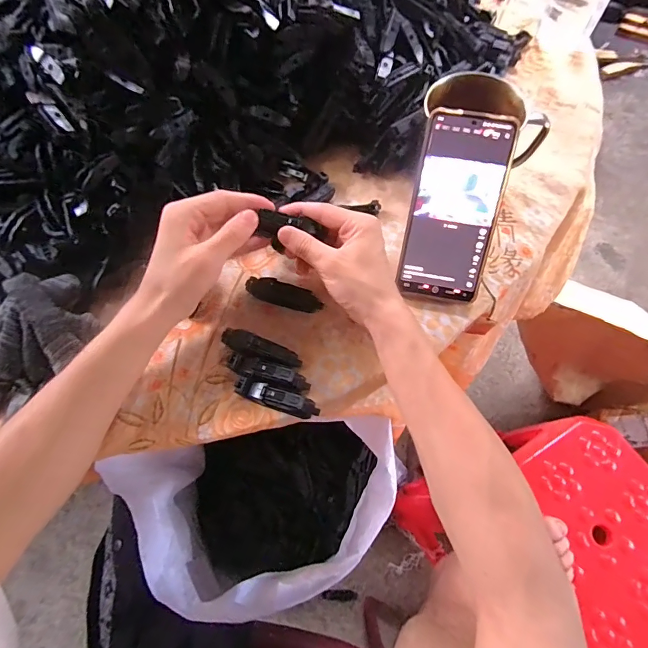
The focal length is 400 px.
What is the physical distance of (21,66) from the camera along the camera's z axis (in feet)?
1.24

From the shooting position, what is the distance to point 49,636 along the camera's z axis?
859 mm

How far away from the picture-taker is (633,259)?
1229 mm

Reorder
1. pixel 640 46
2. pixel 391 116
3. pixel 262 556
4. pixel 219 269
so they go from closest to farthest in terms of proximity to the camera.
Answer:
pixel 219 269 < pixel 391 116 < pixel 262 556 < pixel 640 46

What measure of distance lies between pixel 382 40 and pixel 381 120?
0.247 ft

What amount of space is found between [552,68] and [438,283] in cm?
37.3

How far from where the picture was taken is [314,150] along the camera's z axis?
446 millimetres

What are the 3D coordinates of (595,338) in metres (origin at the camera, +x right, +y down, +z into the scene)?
(0.506, 0.027, 0.738)

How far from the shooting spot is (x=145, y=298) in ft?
1.03

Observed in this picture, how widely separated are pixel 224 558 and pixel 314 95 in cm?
58.7

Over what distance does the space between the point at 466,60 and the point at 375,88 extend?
171 millimetres

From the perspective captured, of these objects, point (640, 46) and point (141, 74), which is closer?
point (141, 74)

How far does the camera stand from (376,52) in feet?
1.34

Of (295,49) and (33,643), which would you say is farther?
(33,643)

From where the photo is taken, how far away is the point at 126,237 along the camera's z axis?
395 mm

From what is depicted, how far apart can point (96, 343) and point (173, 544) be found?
11.68 inches

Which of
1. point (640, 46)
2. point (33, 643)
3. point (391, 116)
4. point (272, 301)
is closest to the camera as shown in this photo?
point (272, 301)

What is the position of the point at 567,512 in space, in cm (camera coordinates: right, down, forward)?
(36.5, 28.2, 59.3)

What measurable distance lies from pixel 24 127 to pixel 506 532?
0.53 m

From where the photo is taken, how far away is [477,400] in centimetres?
112.0

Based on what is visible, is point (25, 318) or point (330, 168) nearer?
point (25, 318)

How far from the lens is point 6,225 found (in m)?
0.37

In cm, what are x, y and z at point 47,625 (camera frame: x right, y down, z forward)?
(-60.5, 66.1, 86.8)
